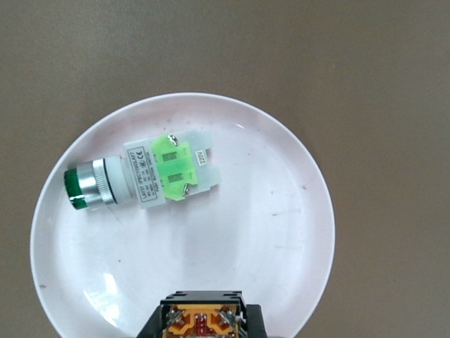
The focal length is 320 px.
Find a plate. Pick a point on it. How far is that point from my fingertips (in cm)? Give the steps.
Where the fingertips would meet: at (207, 323), depth: about 16.4 cm
Plate: at (255, 235), depth: about 21.9 cm
Ahead = object depth - fingertip depth = 21.9 - 16.4 = 5.5 cm
Right of the fingertips: about 2.9 cm
Down from the fingertips: about -3.9 cm
Total distance = sqrt(ahead^2 + right^2 + down^2) = sqrt(5.5^2 + 2.9^2 + (-3.9)^2) = 7.3 cm
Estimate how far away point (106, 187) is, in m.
0.171
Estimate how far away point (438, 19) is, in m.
0.231
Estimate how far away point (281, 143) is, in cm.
20.4
